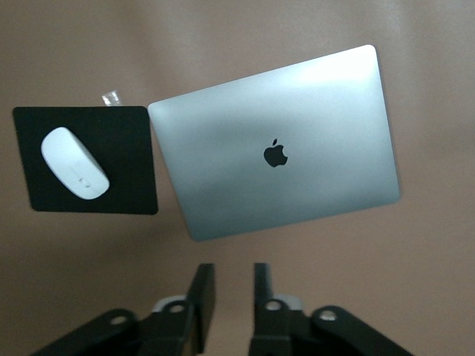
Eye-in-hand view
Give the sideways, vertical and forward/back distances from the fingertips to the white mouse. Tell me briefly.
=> Approximately 251 mm to the left, 42 mm up and 287 mm forward.
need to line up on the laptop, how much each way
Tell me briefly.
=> Slide 54 mm to the right and 60 mm up.
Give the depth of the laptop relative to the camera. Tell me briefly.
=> Depth: 428 mm.
